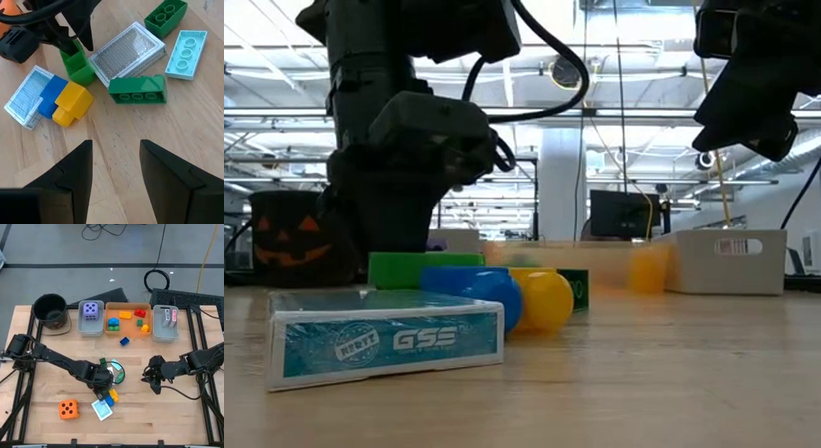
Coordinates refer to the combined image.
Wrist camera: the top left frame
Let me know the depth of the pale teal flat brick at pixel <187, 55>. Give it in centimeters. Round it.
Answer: 24 cm
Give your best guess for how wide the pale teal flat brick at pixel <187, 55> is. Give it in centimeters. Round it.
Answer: 3 cm
